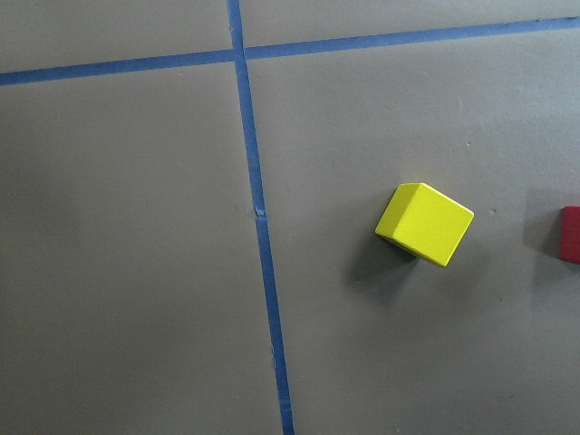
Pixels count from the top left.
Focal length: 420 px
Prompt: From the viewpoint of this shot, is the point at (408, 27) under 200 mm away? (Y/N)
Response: N

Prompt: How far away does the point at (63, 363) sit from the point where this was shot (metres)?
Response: Close to 0.350 m.

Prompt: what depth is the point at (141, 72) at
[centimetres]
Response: The depth is 34.4 cm.

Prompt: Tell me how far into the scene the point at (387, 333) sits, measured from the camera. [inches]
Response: It's roughly 14.6 in from the lens.

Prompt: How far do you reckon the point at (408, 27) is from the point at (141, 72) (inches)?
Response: Around 8.9 in.

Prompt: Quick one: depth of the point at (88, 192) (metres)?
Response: Maybe 0.345 m.

